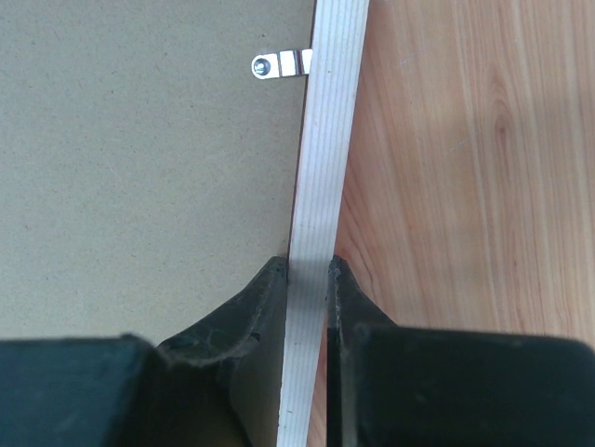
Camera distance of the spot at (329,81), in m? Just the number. 0.121
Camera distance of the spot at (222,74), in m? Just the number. 0.142
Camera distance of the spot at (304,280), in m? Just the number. 0.140
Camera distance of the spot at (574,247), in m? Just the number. 0.148
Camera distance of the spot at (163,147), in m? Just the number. 0.151
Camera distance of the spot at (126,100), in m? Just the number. 0.147
